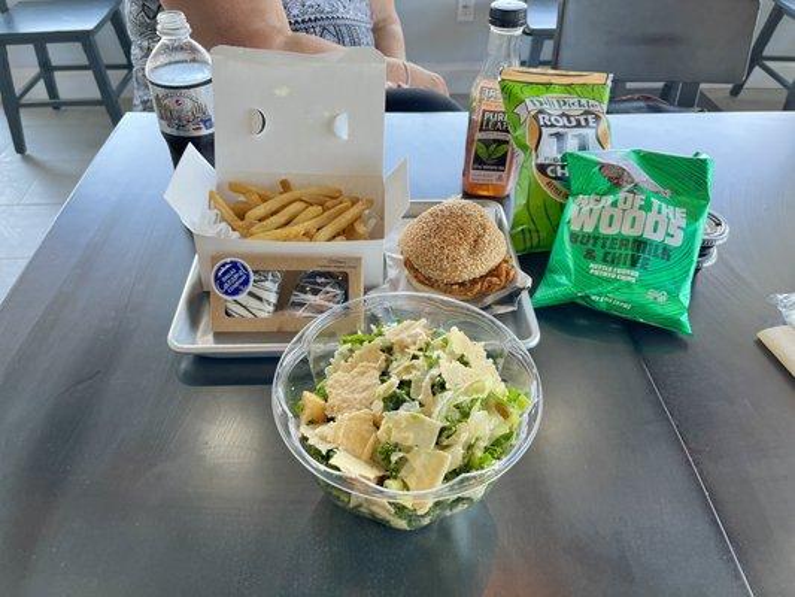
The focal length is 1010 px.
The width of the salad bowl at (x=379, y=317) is 17.4 cm.
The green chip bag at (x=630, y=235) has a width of 14.0 cm.
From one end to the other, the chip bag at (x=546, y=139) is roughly 16.3 cm.
